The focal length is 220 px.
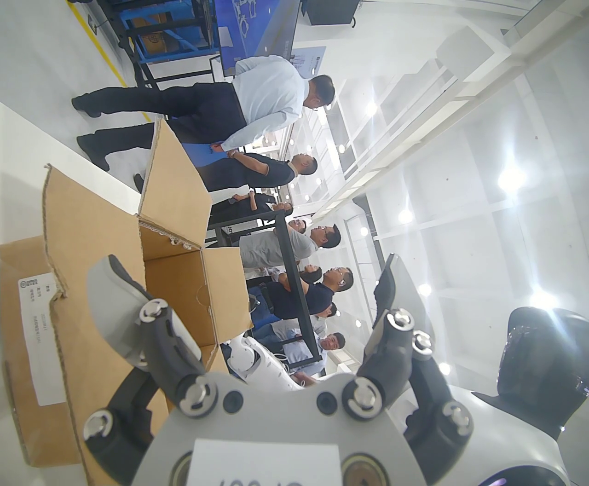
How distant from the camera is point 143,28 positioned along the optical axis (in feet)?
6.25

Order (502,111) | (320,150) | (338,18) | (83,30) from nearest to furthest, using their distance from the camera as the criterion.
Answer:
(83,30), (338,18), (502,111), (320,150)

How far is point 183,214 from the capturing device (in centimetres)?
34.7

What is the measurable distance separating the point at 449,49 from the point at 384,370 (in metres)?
4.83

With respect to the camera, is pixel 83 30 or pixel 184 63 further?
pixel 184 63

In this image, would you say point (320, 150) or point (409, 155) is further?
point (320, 150)

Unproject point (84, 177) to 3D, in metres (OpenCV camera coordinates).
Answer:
(-0.364, -0.128, 0.387)

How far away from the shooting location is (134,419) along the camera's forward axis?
68mm

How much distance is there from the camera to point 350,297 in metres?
6.55

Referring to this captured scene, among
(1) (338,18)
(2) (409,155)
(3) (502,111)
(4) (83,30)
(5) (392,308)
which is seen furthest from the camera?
(2) (409,155)

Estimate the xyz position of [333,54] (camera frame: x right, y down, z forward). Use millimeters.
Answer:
(716, -2640, 2908)

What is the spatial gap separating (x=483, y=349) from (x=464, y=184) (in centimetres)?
311.2

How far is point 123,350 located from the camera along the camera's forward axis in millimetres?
76

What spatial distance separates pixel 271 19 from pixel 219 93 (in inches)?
57.74

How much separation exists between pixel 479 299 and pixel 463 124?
128.68 inches

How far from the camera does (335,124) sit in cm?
541.0

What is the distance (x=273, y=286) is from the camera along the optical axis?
1.62 meters

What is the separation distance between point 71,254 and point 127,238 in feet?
0.22

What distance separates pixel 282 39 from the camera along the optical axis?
2.28m

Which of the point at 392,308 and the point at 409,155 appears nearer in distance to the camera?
the point at 392,308

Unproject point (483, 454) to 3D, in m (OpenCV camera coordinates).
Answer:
(0.317, 0.326, 0.301)

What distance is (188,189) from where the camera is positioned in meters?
0.35

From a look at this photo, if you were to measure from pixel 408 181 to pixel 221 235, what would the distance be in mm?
4977
